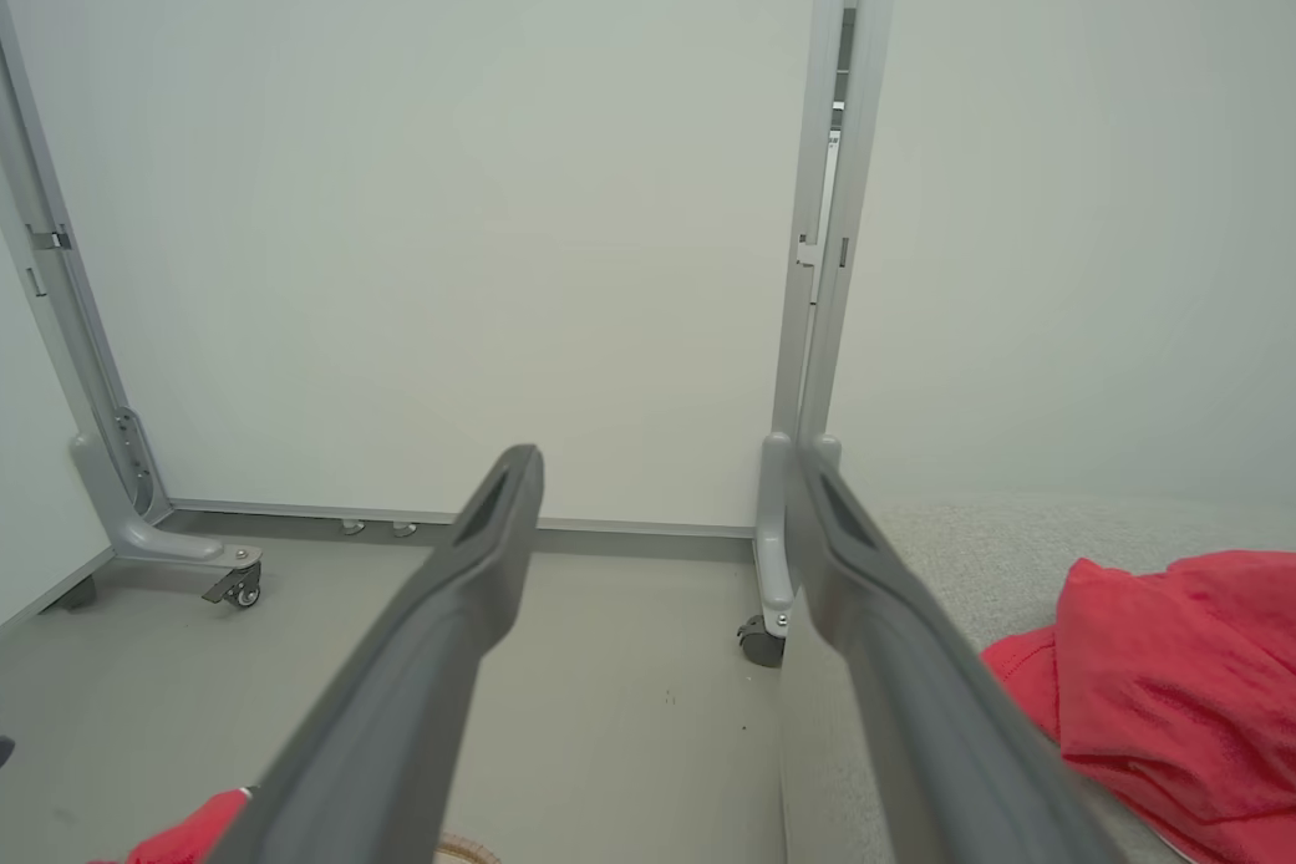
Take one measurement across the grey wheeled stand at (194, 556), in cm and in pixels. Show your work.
Actual span ≈ 27.4 cm
Endpoints: (82, 479), (256, 599)
Span in the image = √((256 − 82)² + (599 − 479)²) = 211 px
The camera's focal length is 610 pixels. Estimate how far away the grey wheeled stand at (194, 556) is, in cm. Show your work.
Distance from the camera = focal length × actual span ÷ span in the image = 610 × 27.4 ÷ 211 = 79.2 cm
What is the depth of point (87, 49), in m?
0.68
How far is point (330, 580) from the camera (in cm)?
89.3
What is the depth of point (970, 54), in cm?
63.8
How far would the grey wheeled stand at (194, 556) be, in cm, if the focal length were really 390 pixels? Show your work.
Distance from the camera = focal length × actual span ÷ span in the image = 390 × 27.4 ÷ 211 = 50.6 cm
